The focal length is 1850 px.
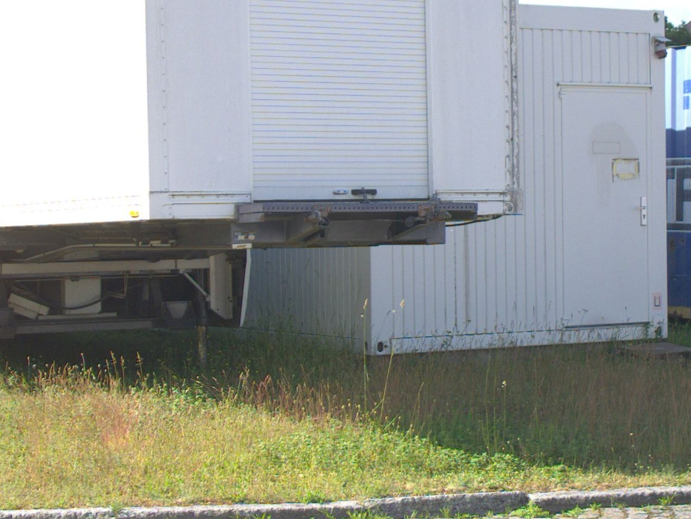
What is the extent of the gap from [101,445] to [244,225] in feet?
5.36

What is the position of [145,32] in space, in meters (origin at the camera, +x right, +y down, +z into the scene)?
(-1.11, -1.26, 10.34)

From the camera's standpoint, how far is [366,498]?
9.35m

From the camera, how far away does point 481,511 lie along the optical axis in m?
9.20

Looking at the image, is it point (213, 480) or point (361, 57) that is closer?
point (213, 480)

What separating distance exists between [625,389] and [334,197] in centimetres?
301

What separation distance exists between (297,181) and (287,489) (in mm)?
1895

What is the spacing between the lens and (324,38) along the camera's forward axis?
421 inches

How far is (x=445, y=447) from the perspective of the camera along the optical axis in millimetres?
10283

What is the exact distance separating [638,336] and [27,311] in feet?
17.0

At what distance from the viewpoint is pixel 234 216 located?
34.1 feet

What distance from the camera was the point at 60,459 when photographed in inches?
391

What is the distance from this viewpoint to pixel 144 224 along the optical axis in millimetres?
10404

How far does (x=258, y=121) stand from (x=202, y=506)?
2384 mm

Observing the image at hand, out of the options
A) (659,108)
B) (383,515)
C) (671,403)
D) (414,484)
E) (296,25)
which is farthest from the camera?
(659,108)

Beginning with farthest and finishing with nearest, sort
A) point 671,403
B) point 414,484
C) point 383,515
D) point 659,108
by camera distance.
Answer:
point 659,108 > point 671,403 > point 414,484 > point 383,515

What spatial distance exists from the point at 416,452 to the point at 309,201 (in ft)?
5.27

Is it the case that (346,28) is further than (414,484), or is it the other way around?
(346,28)

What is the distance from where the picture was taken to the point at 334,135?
1076 centimetres

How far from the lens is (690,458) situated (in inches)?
404

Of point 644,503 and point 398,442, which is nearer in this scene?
point 644,503

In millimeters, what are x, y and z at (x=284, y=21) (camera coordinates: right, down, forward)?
(-354, -1355, 10597)

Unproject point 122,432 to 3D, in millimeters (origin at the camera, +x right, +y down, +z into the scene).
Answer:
(-1299, 999, 10729)
